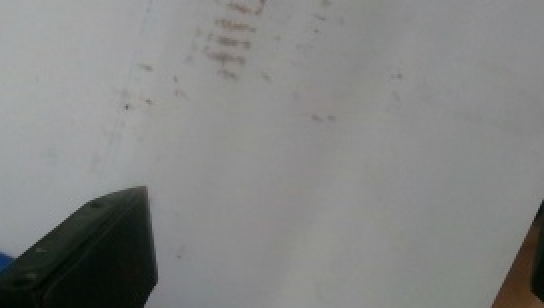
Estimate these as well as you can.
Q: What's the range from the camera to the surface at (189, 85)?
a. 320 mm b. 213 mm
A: a
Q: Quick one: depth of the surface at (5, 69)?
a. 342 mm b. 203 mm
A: a
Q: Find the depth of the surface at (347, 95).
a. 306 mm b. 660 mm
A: a
